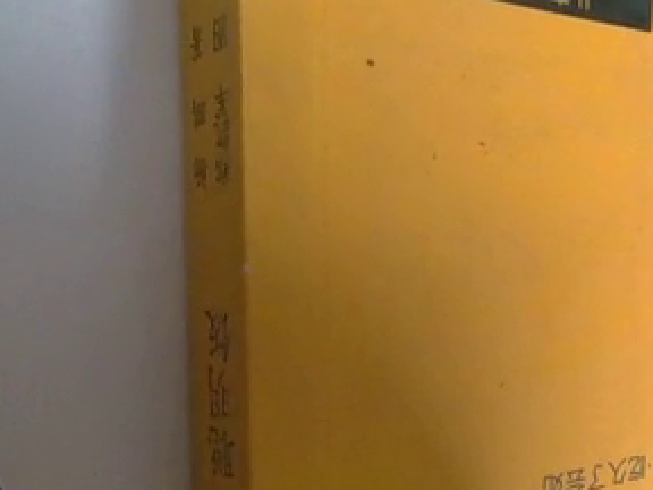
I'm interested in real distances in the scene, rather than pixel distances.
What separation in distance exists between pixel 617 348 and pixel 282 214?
4.7 centimetres

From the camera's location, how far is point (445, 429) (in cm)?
8.9

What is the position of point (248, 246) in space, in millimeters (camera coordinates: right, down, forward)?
(-7, 0, 79)

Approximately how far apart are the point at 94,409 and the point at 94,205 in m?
0.019

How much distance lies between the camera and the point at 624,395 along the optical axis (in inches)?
4.11

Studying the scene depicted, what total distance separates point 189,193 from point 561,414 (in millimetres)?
47

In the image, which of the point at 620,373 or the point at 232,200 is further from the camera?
the point at 620,373

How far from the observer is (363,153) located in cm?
8.5

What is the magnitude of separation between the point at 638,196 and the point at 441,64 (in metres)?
0.032

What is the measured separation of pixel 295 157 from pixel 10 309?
0.029 m

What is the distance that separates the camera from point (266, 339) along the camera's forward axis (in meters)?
0.080

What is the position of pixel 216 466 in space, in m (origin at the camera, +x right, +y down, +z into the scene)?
(-0.011, 0.021, 0.085)

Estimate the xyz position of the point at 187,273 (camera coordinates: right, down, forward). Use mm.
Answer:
(-14, 3, 91)

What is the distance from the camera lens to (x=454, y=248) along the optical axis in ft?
0.294

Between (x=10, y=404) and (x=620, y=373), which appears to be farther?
(x=620, y=373)

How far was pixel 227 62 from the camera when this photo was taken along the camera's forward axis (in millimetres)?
81

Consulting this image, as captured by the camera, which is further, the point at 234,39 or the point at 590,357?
the point at 590,357

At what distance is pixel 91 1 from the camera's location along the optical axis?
0.088m

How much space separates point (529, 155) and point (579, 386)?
2.7 centimetres

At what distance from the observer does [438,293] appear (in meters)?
0.089

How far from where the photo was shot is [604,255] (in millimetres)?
102
